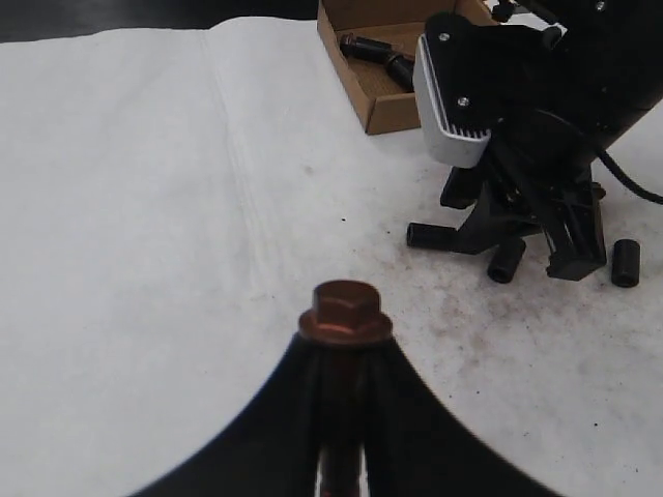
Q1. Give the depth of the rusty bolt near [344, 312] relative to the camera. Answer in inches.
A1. It's roughly 4.0 inches from the lens.

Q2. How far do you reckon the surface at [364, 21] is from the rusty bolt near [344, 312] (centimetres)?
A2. I get 47.4 centimetres.

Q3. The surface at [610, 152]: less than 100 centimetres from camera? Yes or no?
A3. yes

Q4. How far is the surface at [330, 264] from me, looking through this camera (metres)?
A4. Estimated at 0.358 metres.

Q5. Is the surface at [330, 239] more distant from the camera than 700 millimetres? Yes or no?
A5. no

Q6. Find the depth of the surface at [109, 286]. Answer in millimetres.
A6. I'd estimate 328 millimetres.

